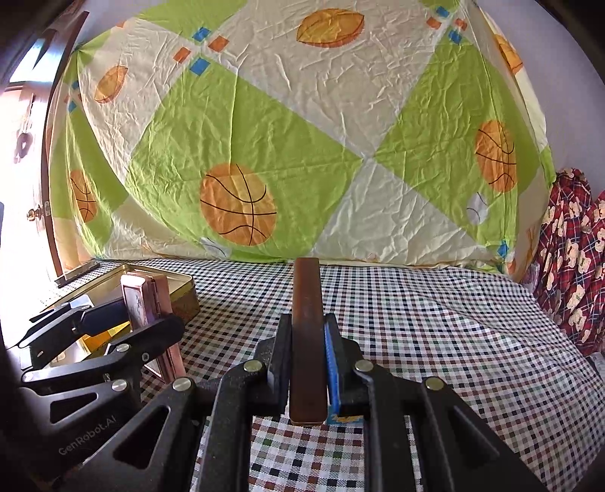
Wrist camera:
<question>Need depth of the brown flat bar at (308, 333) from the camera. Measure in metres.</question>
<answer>0.10</answer>
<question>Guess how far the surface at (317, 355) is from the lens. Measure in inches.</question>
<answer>4</answer>
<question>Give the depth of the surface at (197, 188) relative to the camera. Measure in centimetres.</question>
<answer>40</answer>
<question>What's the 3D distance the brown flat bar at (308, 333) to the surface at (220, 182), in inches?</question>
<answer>15</answer>
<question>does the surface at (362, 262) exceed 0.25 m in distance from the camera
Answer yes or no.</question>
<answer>Yes</answer>
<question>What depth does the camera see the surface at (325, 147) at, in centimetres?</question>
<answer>37</answer>
